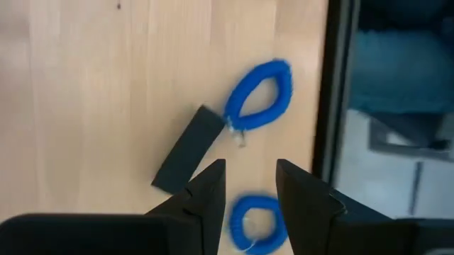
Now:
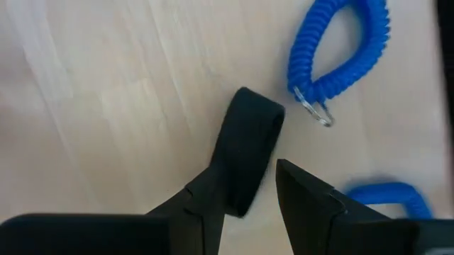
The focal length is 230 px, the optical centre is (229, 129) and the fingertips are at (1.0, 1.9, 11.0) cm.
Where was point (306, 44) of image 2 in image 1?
[242, 91]
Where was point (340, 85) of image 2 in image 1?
[256, 123]
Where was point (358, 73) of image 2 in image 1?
[268, 119]
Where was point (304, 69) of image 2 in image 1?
[237, 107]
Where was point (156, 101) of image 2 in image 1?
[128, 92]
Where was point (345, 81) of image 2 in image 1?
[259, 121]
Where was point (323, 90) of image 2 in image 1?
[245, 123]
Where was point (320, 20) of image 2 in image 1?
[255, 80]
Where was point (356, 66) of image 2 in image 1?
[268, 114]
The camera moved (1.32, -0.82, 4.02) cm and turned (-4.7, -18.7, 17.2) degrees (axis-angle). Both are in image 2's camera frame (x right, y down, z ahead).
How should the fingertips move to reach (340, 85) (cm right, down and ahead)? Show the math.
Match in image 1: (256, 123)
Lens distortion: small
Corrected for the turn = (256, 123) rotated by (4.7, 18.7, -17.2) degrees = (331, 82)
Disparity in x = 331 − 340 = -9 px, too small to triangulate
Estimated depth ≈ 9.8 cm
Right of the camera = (x − centre x) × depth / focal length = (340 − 229) × 9.8 / 230 = 4.7 cm
Down from the camera = (y − centre y) × depth / focal length = (85 − 129) × 9.8 / 230 = -1.9 cm
Offset = (right, down, depth) − fingertips = (4.7, -1.9, 9.8) − (1.0, 1.9, 11.0) = (3.7, -3.8, -1.2) cm
If I closed now, would that point be between the fingertips? no
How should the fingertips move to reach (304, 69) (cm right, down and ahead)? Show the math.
Match in image 1: (237, 107)
Lens distortion: small
Corrected for the turn = (237, 107) rotated by (4.7, 18.7, -17.2) degrees = (305, 73)
Disparity in y = 73 − 69 = 4 px, too small to triangulate
Estimated depth ≈ 9.6 cm
Right of the camera = (x − centre x) × depth / focal length = (304 − 229) × 9.6 / 230 = 3.1 cm
Down from the camera = (y − centre y) × depth / focal length = (69 − 129) × 9.6 / 230 = -2.5 cm
Offset = (right, down, depth) − fingertips = (3.1, -2.5, 9.6) − (1.0, 1.9, 11.0) = (2.1, -4.4, -1.4) cm
If I closed now, would that point be between the fingertips? no
